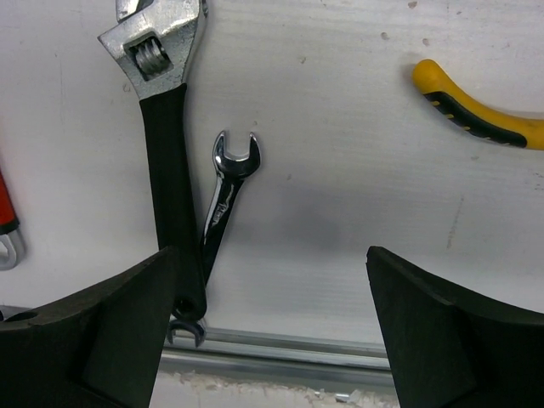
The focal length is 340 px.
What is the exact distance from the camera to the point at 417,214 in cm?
17.4

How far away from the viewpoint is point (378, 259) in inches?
5.24

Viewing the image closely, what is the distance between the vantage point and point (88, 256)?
7.97 inches

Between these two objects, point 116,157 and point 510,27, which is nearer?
point 510,27

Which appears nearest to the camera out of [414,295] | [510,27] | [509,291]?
[414,295]

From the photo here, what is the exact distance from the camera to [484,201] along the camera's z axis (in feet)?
0.551

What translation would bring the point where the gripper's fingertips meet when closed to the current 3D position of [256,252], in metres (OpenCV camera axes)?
(-0.009, 0.003, 0.042)

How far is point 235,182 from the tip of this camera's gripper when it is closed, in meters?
0.045

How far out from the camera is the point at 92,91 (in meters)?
0.164

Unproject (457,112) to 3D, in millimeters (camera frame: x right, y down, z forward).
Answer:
(77, -40, 141)

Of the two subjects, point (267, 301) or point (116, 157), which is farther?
point (267, 301)

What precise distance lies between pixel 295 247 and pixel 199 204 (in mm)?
58

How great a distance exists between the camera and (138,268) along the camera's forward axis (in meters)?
0.119

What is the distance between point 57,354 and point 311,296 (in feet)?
0.491

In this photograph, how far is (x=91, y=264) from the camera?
205 millimetres

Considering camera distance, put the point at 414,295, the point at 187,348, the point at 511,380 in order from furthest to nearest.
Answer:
the point at 187,348
the point at 414,295
the point at 511,380

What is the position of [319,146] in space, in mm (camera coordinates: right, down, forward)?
(21, -29, 165)

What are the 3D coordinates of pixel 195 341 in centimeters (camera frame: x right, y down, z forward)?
(-5.3, 8.8, 21.6)

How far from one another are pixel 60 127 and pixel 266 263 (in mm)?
131

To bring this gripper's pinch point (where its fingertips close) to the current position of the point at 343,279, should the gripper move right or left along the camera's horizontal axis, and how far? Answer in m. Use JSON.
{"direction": "right", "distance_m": 0.041}

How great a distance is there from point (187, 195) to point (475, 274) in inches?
6.43

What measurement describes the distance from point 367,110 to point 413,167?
3.7cm

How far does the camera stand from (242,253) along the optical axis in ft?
0.630

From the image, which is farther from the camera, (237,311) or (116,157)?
(237,311)

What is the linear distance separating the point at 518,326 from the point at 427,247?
12.8 centimetres

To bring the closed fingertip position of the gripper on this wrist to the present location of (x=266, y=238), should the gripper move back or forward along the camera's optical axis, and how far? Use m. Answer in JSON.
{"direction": "forward", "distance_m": 0.038}

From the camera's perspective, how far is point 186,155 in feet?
0.550
